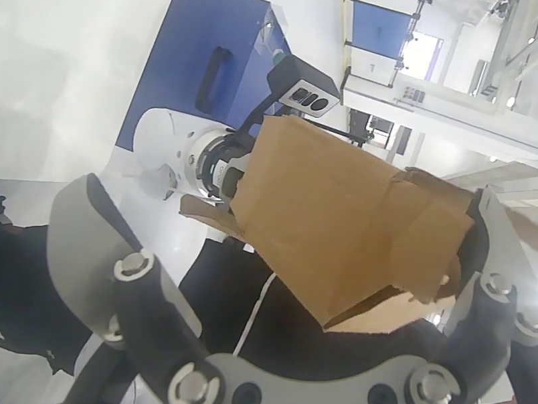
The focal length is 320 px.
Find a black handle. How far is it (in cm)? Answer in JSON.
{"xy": [220, 55], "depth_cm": 66.1}
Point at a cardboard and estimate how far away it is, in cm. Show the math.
Position in the image: (360, 235)
Opposite edges: (296, 297), (360, 150)
Span in pixels = √((360 - 296)² + (297 - 150)²) = 160 px
Actual span ≈ 7.3 cm
Distance = focal length × actual span / span in pixels = 320 × 7.3 / 160 = 14.6 cm
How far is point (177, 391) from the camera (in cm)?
5.7
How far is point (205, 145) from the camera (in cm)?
31.0
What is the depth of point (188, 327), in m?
0.074
